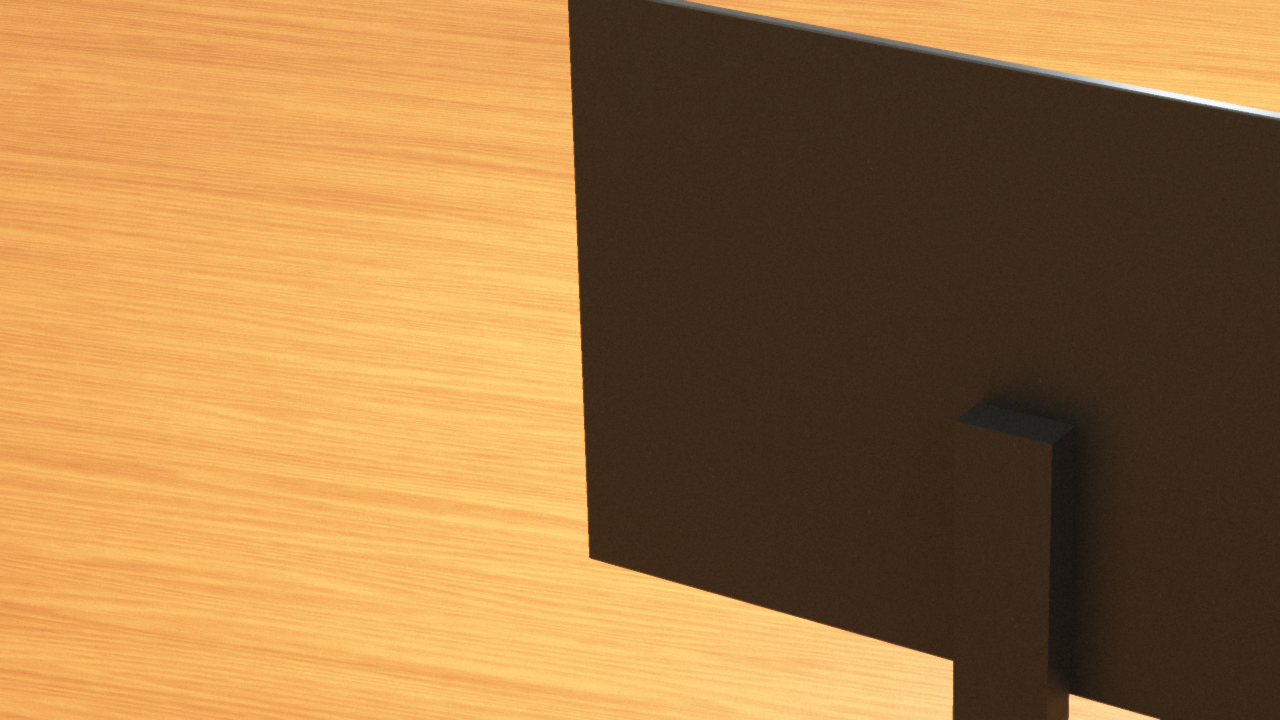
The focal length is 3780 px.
Query: Which is at less depth: the surface at x=401, y=319 or the surface at x=655, y=301?
Result: The surface at x=655, y=301 is in front.
Query: Range to the surface at x=627, y=440?
Result: Roughly 6.8 feet from the viewpoint.
Query: Give me the direct distance from the surface at x=655, y=301 to the surface at x=401, y=319.
Result: Close to 2.4 feet.
